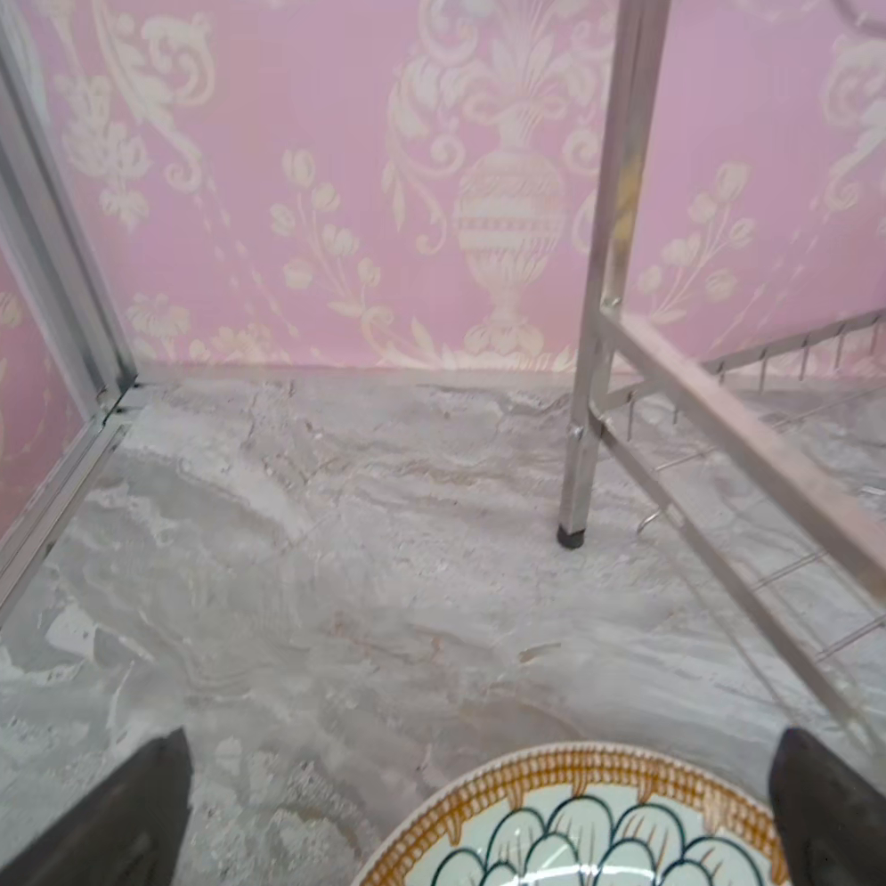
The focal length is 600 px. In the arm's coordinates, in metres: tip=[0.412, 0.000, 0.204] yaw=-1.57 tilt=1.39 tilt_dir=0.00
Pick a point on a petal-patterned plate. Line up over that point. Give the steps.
Petal-patterned plate: at (585, 856)
Spot straight below the gripper: below the picture
Error right in the picture: about 0.051 m
Error up in the picture: about 0.045 m
Picture right, in the arm's axes = (cos(yaw), sin(yaw)) = (cos(-1.57), sin(-1.57)) = (0.001, -1.000)
Picture up, in the arm's axes = (-sin(yaw), cos(yaw)) = (1.000, 0.001)
Move = error right * picture right + error up * picture up = 0.051 * (0.001, -1.000) + 0.045 * (1.000, 0.001) = (0.045, -0.051) m
Target = tip + move = (0.412, 0.000) + (0.045, -0.051) = (0.457, -0.051) m
Length of the move = sqrt(0.045^2 + (-0.051)^2) = 0.068 m
Lined up before the move (within 0.02 m)? 0.068 >= 0.02, so no
